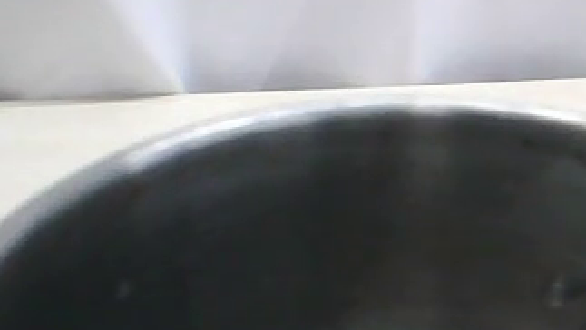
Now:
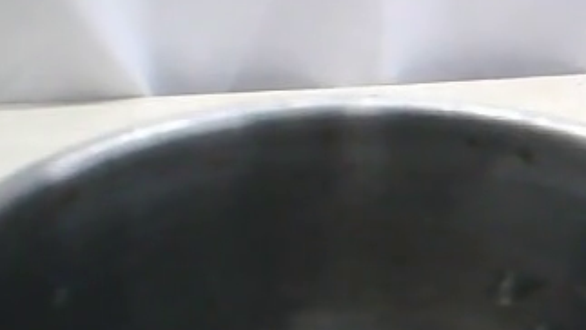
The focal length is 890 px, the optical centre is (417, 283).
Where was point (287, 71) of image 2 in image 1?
[319, 70]
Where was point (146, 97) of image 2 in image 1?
[179, 94]
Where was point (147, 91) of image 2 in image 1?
[181, 89]
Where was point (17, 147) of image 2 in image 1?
[53, 143]
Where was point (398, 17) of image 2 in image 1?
[430, 17]
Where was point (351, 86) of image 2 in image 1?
[381, 85]
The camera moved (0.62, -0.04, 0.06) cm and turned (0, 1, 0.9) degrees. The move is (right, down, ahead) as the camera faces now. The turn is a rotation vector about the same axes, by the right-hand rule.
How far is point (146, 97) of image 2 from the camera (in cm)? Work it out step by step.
Match in image 1: (179, 94)
Lens distortion: small
With the camera's turn undone = (179, 94) rotated by (0, -1, -0.9) degrees = (159, 97)
Shift in x = 159 - 146 = 13 px
Pixels from centre = 159 - 417 = -258 px
Depth = (focal length * move right - pixels from centre * move ahead) / shift = (890 * 0.62 - (-258) * 0.06) / 13 = (551.8 - (-15.48)) / 13 = 567.28 / 13 = 43.6 cm
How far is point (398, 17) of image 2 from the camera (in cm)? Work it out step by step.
Match in image 1: (430, 17)
Lens distortion: small
With the camera's turn undone = (430, 17) rotated by (0, -1, -0.9) degrees = (410, 17)
Shift in x = 410 - 398 = 12 px
Pixels from centre = 410 - 417 = -7 px
Depth = (focal length * move right - pixels from centre * move ahead) / shift = (890 * 0.62 - (-7) * 0.06) / 12 = (551.8 - (-0.42)) / 12 = 552.22 / 12 = 46.0 cm
